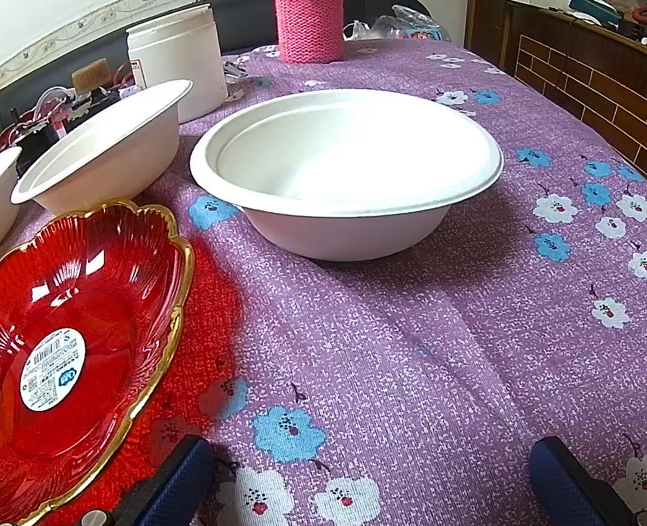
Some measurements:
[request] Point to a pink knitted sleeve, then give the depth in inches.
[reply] (x=308, y=12), 14.5 inches
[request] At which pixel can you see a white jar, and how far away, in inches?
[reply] (x=180, y=56), 11.1 inches
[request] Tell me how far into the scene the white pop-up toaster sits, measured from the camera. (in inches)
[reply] Not in frame
